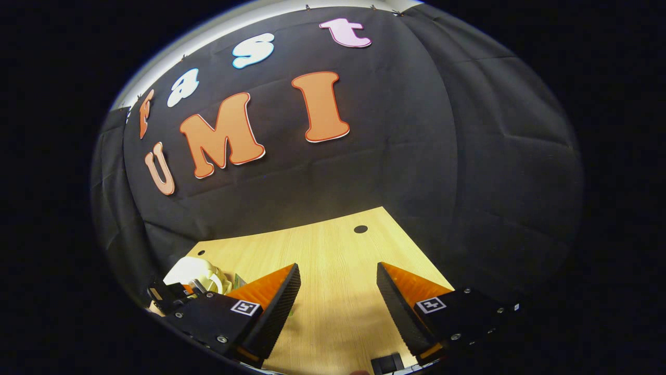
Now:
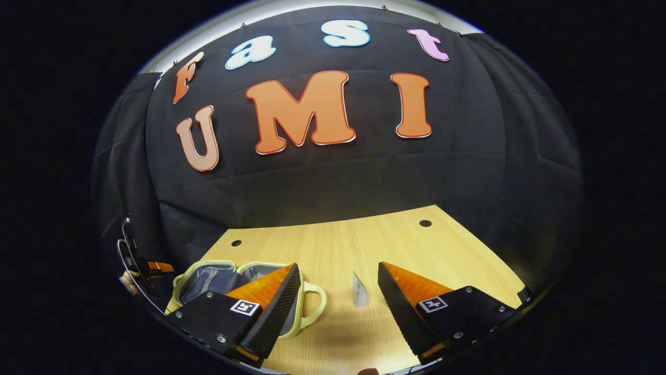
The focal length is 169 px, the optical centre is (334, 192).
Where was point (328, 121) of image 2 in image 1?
[239, 142]
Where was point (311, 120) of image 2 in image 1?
[226, 144]
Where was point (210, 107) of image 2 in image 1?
[160, 143]
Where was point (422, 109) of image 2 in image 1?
[333, 108]
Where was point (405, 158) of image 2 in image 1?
[323, 163]
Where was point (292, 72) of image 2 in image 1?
[209, 103]
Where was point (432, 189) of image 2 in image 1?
[370, 191]
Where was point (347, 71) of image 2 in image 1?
[250, 90]
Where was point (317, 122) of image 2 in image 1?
[231, 145]
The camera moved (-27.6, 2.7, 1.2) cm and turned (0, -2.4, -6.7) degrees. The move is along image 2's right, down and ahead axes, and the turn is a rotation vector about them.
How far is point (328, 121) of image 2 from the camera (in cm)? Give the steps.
Same point in image 1: (239, 142)
Lens distortion: too large to triangulate
Estimated depth ≈ 53.2 cm
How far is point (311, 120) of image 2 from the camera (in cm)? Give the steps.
Same point in image 1: (226, 144)
Lens distortion: too large to triangulate
Estimated depth ≈ 53.0 cm
